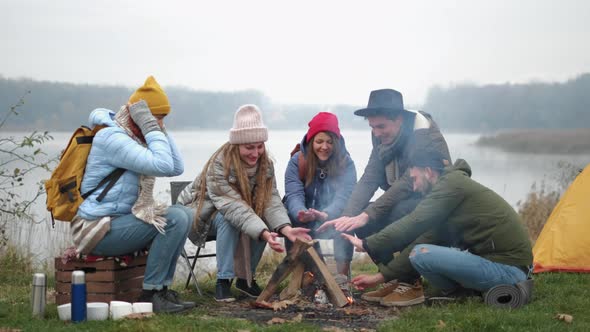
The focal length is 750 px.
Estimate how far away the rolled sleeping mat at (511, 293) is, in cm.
490.6
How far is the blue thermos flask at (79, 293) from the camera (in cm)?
452.7
